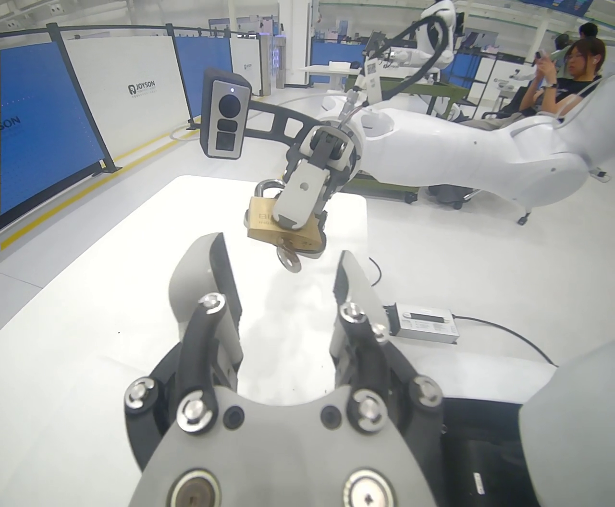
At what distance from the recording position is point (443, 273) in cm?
127.4

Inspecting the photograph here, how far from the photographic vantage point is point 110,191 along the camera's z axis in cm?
187.9

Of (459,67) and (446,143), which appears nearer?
(446,143)

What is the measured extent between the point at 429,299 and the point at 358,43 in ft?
16.96

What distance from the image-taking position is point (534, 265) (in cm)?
133.7

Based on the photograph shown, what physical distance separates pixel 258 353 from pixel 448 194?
196.0 cm

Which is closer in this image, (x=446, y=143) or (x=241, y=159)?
(x=446, y=143)

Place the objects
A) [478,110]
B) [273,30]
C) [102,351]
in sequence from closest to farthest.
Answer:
[102,351]
[478,110]
[273,30]

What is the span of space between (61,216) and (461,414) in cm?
248.8

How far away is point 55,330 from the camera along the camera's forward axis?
0.34 m

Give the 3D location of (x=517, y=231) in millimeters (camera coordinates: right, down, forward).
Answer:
(1663, -183, 1589)

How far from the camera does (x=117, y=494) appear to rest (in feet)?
0.68

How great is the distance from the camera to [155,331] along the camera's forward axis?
34.6cm

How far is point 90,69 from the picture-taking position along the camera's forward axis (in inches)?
68.49

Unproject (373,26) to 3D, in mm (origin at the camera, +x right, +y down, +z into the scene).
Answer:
(1548, -4318, 4008)

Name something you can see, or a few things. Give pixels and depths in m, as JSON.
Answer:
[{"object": "silver key", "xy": [289, 261], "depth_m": 0.133}]

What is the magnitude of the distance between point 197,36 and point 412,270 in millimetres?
3905

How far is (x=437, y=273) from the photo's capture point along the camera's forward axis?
1.27 m
